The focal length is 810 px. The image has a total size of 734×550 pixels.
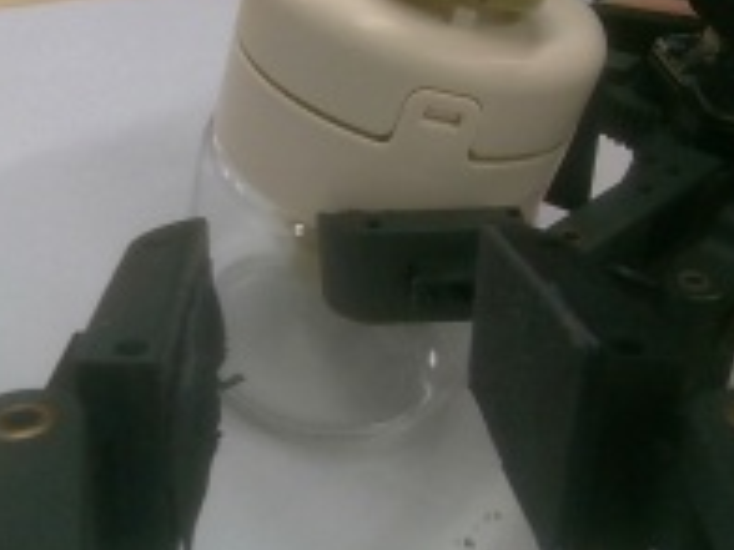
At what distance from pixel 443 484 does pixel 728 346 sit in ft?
0.299

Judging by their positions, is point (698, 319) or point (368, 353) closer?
point (698, 319)

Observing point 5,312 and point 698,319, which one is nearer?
point 698,319

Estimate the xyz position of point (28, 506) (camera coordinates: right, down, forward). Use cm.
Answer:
(-2.5, 1.7, 5.8)

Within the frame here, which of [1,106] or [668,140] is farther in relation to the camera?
[1,106]

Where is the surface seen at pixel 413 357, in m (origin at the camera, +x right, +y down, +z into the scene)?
(0.011, 0.020, 0.206)

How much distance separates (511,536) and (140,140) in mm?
186

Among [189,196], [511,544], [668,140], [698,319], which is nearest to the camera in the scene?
[698,319]

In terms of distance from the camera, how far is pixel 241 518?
19.2 centimetres

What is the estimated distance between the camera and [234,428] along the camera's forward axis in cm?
21.1

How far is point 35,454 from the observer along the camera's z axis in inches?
2.51

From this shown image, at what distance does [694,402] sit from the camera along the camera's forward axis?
0.243 feet

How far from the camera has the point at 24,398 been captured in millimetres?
71

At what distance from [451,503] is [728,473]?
0.509 feet

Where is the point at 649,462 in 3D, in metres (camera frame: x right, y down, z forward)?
(0.025, 0.017, 0.078)

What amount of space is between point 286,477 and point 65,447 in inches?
5.66

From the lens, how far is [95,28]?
1.151ft

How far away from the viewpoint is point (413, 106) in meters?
0.150

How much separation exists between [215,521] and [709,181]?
0.129 metres

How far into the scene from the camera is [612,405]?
3.00 inches

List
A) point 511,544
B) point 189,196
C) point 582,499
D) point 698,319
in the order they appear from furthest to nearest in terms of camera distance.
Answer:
1. point 189,196
2. point 511,544
3. point 698,319
4. point 582,499

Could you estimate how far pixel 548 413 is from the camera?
0.083 metres

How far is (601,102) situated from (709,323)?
88mm
